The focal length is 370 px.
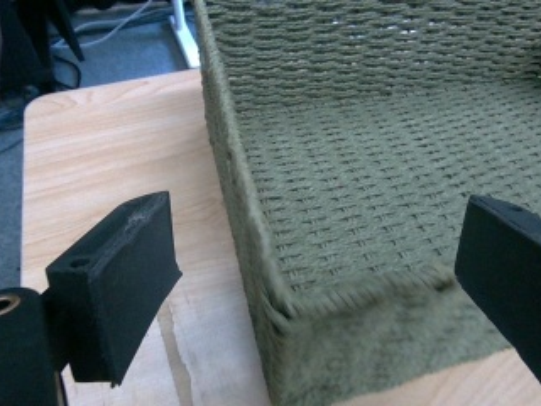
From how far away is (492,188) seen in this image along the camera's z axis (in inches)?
11.60

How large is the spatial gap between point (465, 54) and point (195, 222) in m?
0.32

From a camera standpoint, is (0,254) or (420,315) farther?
(0,254)

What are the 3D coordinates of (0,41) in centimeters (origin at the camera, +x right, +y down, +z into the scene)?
(-83.8, -50.2, 116.1)

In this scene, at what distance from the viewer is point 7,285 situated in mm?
912

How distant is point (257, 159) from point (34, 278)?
0.18 metres

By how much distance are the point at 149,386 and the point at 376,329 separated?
137 mm

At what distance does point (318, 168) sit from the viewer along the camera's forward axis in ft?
1.02

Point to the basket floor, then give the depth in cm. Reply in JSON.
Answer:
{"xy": [398, 170], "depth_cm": 31.0}

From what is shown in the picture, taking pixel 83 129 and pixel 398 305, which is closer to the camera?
pixel 398 305

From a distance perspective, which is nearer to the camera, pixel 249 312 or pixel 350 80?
pixel 249 312

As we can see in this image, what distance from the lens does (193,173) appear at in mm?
311

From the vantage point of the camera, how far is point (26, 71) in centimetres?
125.5

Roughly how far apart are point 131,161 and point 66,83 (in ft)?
4.61

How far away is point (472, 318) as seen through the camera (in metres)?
0.16

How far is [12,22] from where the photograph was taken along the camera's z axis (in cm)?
116.0

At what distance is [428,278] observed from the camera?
0.12m

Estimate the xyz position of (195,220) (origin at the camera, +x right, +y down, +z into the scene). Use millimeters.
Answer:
(-56, 13, 278)
